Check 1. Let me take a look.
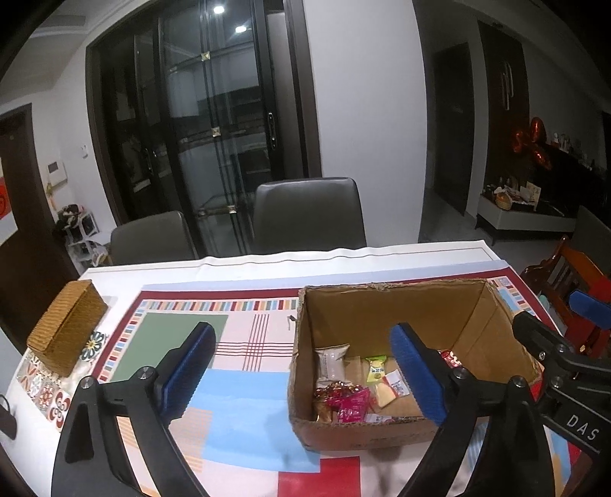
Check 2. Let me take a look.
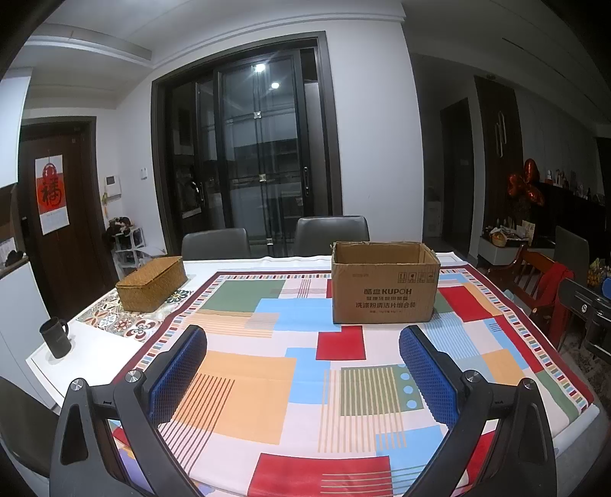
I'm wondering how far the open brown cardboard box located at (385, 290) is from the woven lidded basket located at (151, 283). 65.9 cm
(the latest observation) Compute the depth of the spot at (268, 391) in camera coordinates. 35.7 cm
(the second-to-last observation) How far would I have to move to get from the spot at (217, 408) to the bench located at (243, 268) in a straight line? 35.5 cm
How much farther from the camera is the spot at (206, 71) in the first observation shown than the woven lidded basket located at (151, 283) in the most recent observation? 33.5 cm
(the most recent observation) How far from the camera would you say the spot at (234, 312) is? 60.7 cm
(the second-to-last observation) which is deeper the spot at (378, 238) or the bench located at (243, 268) the spot at (378, 238)
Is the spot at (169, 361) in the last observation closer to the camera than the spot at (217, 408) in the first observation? yes
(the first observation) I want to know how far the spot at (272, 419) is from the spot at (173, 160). 152.8 cm
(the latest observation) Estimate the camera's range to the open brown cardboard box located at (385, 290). 46.9 cm
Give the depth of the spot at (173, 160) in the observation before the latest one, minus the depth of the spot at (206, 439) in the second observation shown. 99.6 cm
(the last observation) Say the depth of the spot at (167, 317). 57.5 cm
